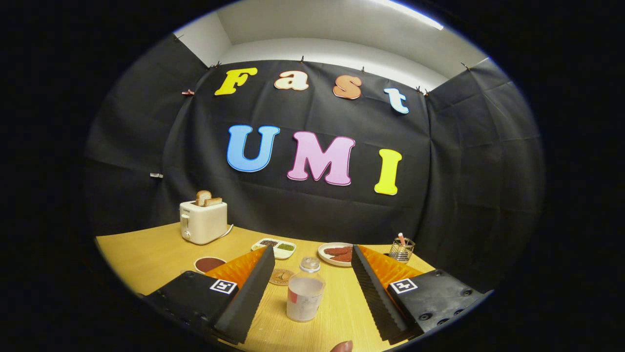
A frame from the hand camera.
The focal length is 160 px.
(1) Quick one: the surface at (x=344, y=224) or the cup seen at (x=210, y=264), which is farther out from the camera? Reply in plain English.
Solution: The surface at (x=344, y=224) lies farther out.
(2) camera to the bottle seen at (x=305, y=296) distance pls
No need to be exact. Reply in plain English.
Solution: I'd estimate 0.19 meters.
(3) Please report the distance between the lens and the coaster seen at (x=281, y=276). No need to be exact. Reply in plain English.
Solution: It's about 0.31 meters away.
